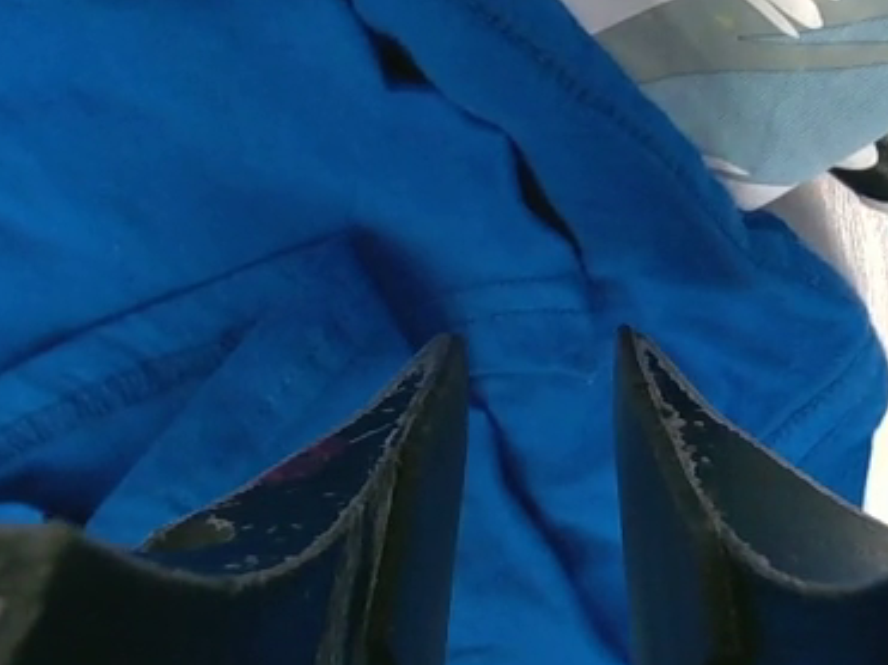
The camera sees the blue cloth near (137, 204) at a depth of 7 in.
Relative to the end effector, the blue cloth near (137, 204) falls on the left.
